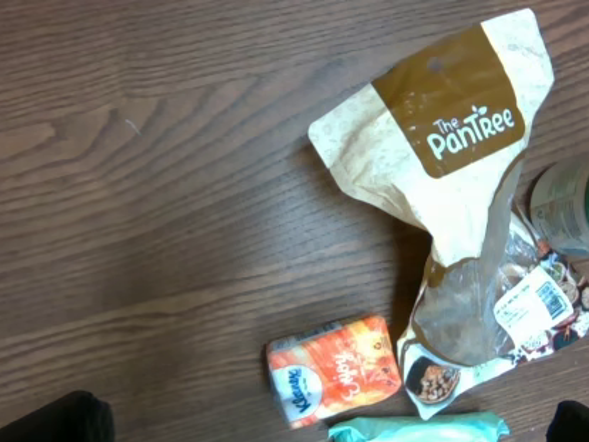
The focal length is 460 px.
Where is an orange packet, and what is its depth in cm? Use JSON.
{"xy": [332, 367], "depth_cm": 28.3}
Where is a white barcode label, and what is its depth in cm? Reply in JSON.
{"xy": [534, 306], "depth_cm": 29.4}
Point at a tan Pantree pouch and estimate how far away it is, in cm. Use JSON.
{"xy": [420, 142], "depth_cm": 23.5}
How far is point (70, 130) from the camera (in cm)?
28.5
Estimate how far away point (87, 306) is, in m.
0.29
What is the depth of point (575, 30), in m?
0.32
